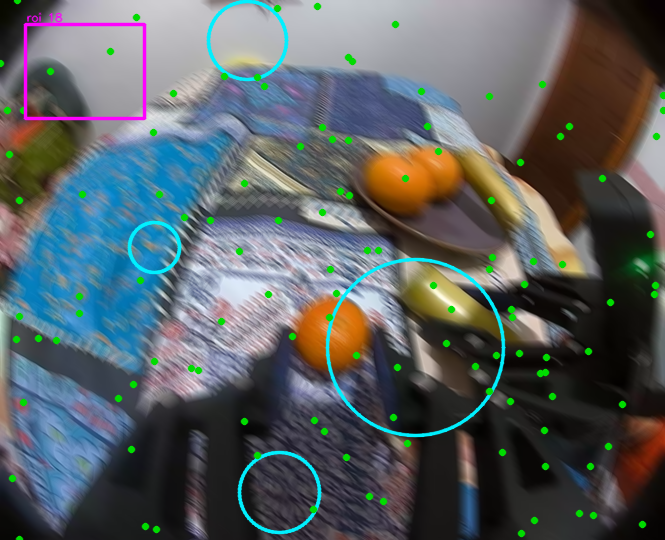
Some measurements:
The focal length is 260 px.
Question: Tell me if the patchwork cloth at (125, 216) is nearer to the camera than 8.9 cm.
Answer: no

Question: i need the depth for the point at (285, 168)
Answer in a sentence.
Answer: That's 26.0 cm.

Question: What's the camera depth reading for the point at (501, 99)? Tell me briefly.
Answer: About 124.1 cm from the camera.

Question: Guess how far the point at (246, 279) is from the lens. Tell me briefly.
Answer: 17.1 cm.

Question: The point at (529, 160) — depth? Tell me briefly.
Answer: Close to 147.7 cm.

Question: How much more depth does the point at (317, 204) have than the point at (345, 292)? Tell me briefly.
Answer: by 4.8 cm

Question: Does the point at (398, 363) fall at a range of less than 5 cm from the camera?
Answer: no

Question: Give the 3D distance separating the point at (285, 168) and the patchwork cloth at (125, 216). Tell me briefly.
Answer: Straight line: 17.2 cm.

